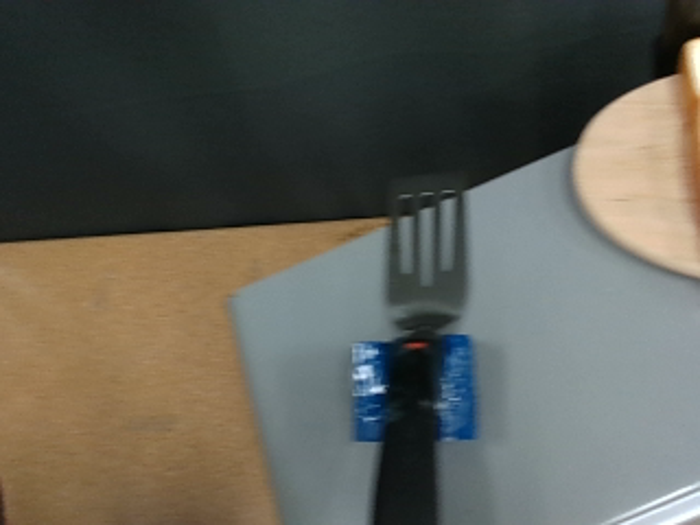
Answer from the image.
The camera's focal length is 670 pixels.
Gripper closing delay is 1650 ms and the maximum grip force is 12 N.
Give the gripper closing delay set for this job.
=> 1650 ms.
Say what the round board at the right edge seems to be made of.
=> It seems to be made of light-coloured wood.
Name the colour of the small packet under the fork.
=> Blue.
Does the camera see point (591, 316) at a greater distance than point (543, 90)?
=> no
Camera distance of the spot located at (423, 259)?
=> approximately 34.7 centimetres
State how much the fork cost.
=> Can't tell from the photo.
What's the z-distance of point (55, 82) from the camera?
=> approximately 51.5 centimetres
